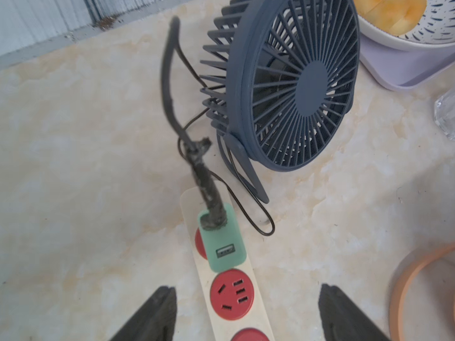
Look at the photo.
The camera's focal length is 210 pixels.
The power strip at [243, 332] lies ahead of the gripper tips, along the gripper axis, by 0.04 m.
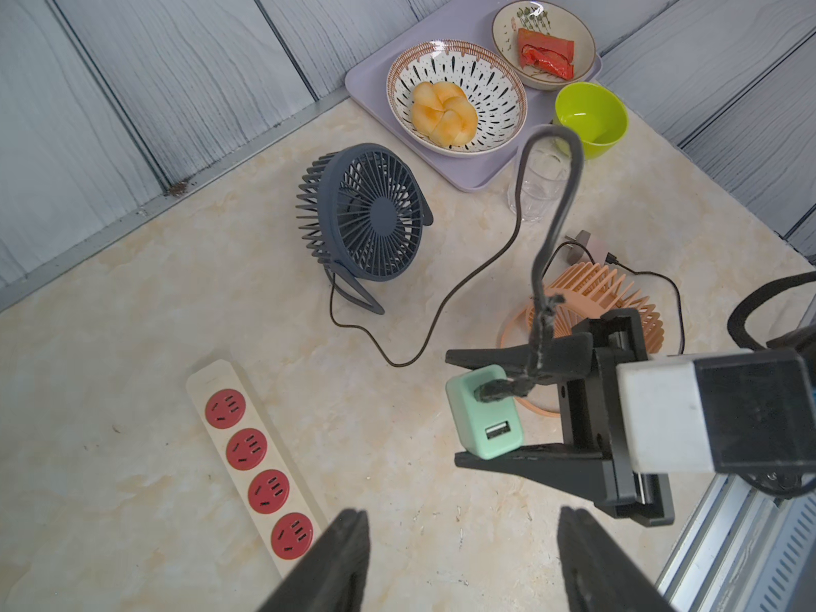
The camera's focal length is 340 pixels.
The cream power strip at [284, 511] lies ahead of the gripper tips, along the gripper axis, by 0.15 m.
